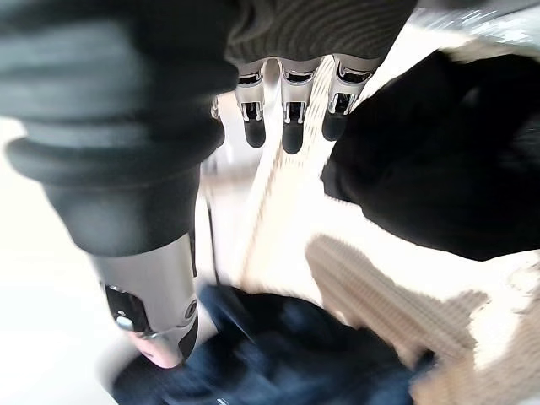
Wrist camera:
<question>Compute the depth difference, pixel (x=511, y=245) minus pixel (x=110, y=268).
A: 6.2 centimetres
B: 8.6 centimetres</question>
<answer>B: 8.6 centimetres</answer>
<question>Depth to pixel (x=214, y=15), please.
A: 3.0 centimetres
B: 2.0 centimetres
C: 4.6 centimetres</question>
<answer>C: 4.6 centimetres</answer>
<question>Is pixel (x=194, y=317) less than 5 centimetres from the camera?
A: Yes
B: No</question>
<answer>B: No</answer>
<question>So how far away from us is pixel (x=208, y=116) in this picture?
A: 6.0 centimetres
B: 12.5 centimetres</question>
<answer>A: 6.0 centimetres</answer>
